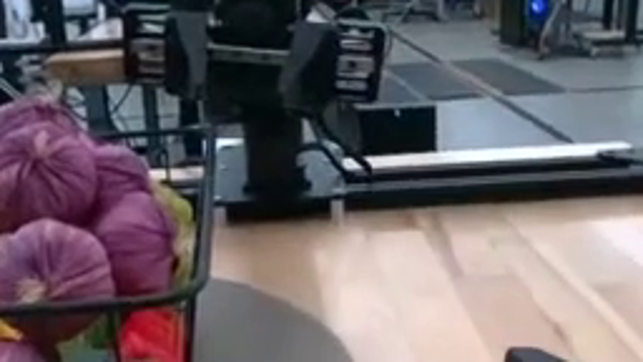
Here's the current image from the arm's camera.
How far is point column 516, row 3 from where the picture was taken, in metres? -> Around 5.478 metres.
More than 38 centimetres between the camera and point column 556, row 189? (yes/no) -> Yes
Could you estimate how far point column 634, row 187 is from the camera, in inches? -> I'd estimate 31.0 inches.
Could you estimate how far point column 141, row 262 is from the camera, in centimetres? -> The camera is 35.1 centimetres from point column 141, row 262.
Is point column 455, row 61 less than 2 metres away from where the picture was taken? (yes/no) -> No
